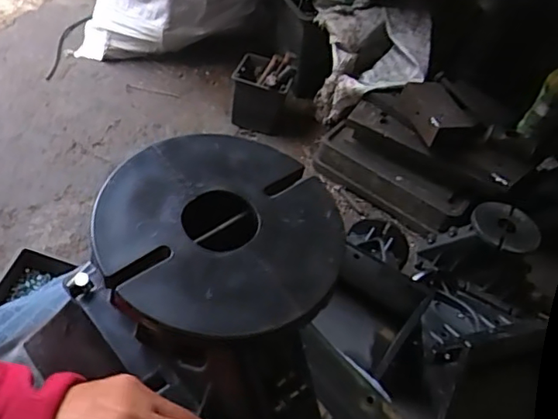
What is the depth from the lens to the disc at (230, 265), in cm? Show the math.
Edges: (90, 235), (344, 235)
True span across the line of sight ≈ 11.9 cm
Span in the image = 344 − 90 = 254 px
Focal length ≈ 560 px
Depth = focal length × true span ÷ span in the image = 560 × 11.9 ÷ 254 = 26.2 cm
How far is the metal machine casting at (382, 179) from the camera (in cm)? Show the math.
Edges: (319, 141), (457, 225)
True span across the line of sight ≈ 35.0 cm
Span in the image = √((457 − 319)² + (225 − 141)²) = 162 px
Depth = focal length × true span ÷ span in the image = 560 × 35.0 ÷ 162 = 121.0 cm
